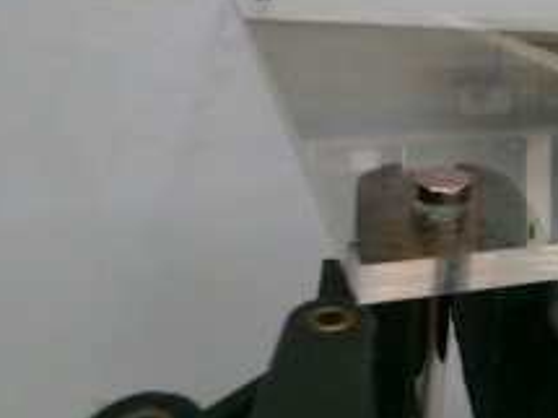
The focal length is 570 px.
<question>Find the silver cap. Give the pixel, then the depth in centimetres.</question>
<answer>(439, 198), 8.3cm</answer>
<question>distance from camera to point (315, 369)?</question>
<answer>6.4cm</answer>
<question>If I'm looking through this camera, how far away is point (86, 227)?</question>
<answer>17.8cm</answer>
